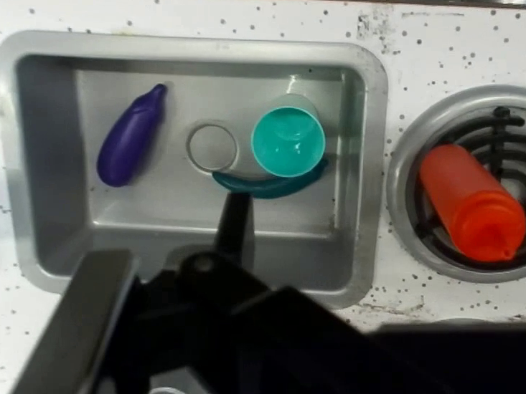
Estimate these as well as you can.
If you measured from the camera, would the purple eggplant-shaped toy or the sink be closer? Answer: The sink
I'm curious how wide the red sauce bottle is. Answer: 3.7 centimetres
What is the longest measurement of the purple eggplant-shaped toy? Answer: 8.4 centimetres
What depth would a depth sensor at the camera report for the red sauce bottle? Answer: 25.5 centimetres
Could you tell me the width of the purple eggplant-shaped toy? Answer: 3.2 centimetres
